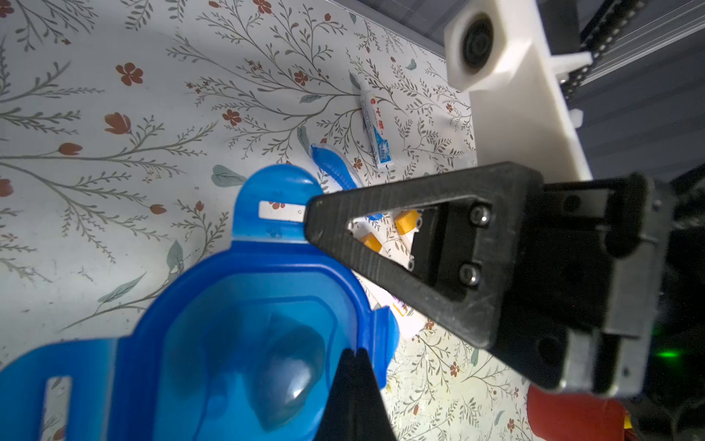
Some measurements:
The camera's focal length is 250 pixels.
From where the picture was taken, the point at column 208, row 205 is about 208mm away.
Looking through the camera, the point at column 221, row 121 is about 221mm away.
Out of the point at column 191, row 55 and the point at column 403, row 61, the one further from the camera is the point at column 403, row 61.
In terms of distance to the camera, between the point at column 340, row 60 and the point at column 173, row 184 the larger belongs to the point at column 340, row 60.
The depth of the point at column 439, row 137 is 382mm.
